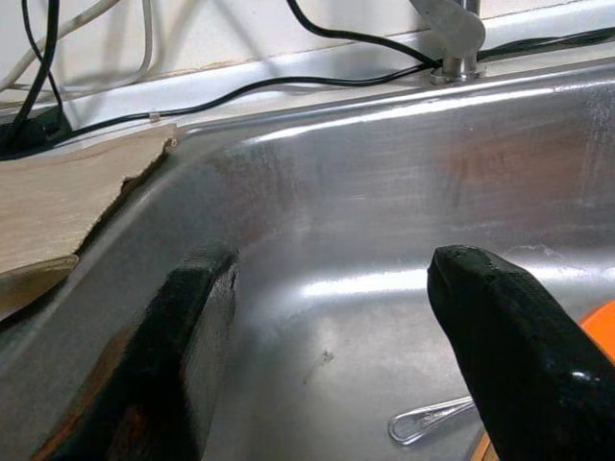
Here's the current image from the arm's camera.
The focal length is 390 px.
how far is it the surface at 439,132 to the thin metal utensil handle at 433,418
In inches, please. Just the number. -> 9
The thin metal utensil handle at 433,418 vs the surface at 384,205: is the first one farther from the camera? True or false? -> False
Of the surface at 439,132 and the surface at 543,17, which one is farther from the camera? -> surface at 543,17
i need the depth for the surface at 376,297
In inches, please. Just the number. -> 14
